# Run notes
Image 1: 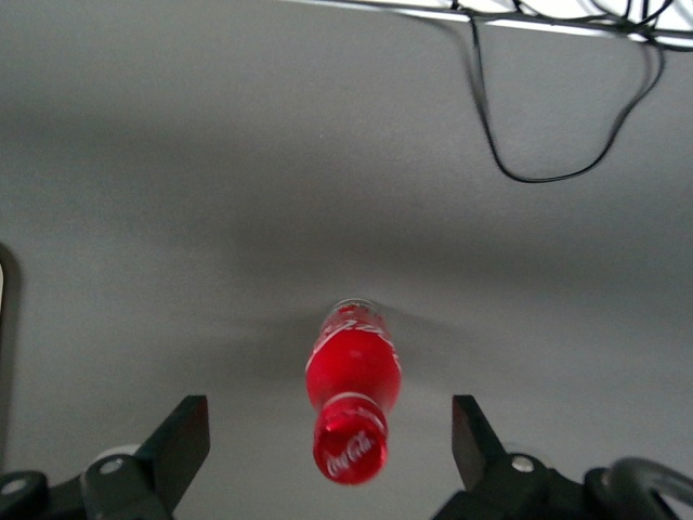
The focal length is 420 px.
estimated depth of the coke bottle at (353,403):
15.4 centimeters.
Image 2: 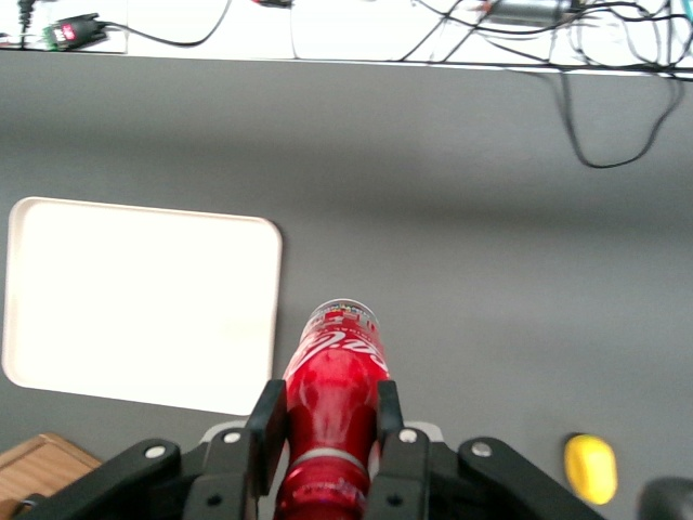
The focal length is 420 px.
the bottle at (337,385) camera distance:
14.4 centimeters.
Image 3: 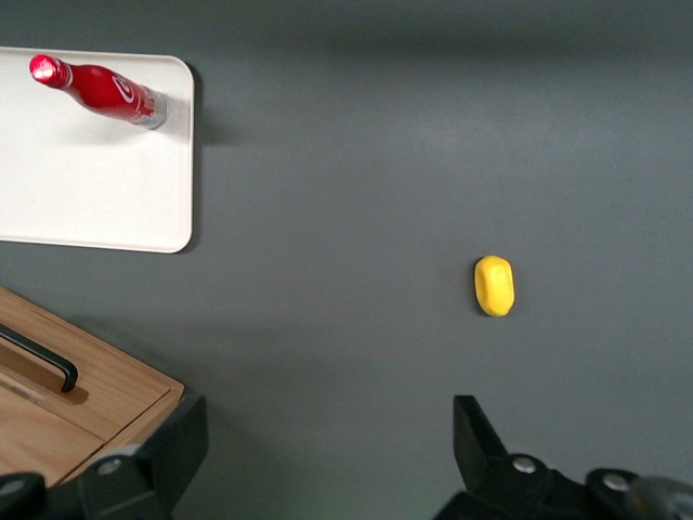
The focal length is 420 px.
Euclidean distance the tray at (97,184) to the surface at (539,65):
62.3 centimeters.
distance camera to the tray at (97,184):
58.6 centimeters.
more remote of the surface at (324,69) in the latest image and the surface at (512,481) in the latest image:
The surface at (324,69) in the latest image.
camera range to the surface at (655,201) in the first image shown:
32.3 centimeters.
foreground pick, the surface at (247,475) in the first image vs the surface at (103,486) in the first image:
The surface at (103,486) in the first image.
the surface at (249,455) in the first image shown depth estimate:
33.5 centimeters.
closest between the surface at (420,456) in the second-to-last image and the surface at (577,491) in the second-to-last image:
The surface at (420,456) in the second-to-last image.
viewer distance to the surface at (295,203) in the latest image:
57.8 centimeters.
